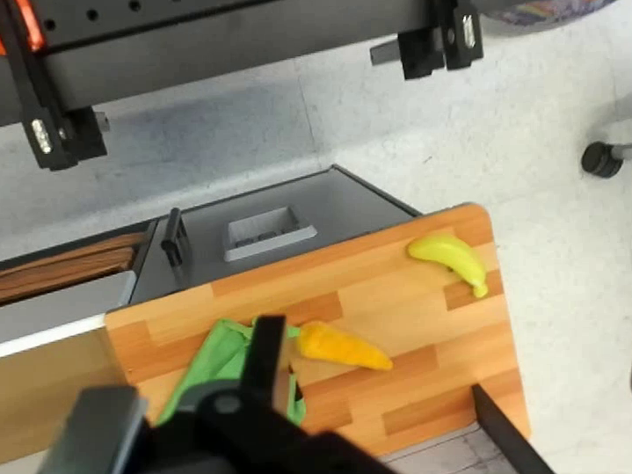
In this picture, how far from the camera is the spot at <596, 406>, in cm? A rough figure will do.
Approximately 146 cm.
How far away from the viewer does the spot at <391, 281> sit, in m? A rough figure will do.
That's 0.64 m.
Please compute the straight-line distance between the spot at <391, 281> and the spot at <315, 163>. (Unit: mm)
Approximately 594 mm.
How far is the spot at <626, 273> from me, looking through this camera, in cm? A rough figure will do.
About 138 cm from the camera.
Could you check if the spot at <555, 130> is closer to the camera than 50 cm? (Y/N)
N
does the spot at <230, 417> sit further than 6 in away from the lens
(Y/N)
N
